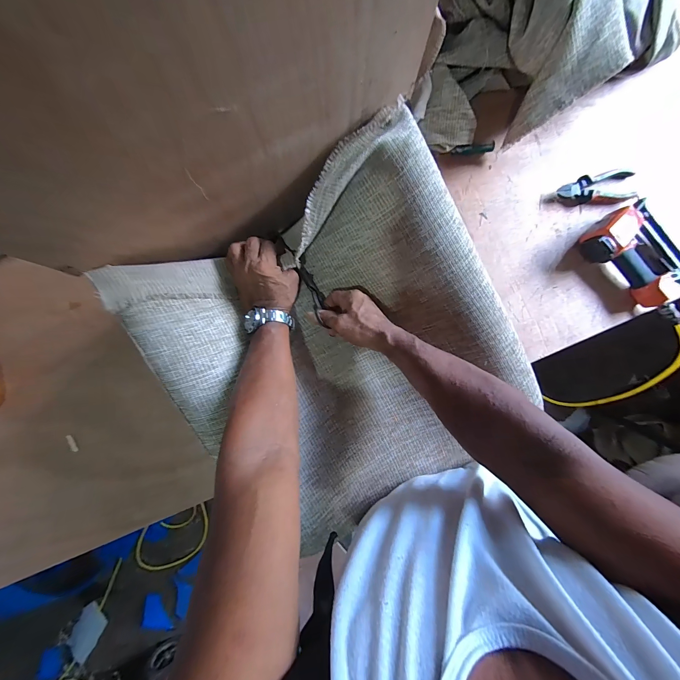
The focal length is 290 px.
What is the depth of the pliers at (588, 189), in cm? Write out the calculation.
Edges: (557, 190), (633, 175)
Actual span across the line of sight ~ 16.0 cm
Apparent span = sqrt((633 - 557)**2 + (190 - 175)**2) = 77 px
Depth = focal length * actual span / apparent span = 290 * 16.0 / 77 = 60.3 cm
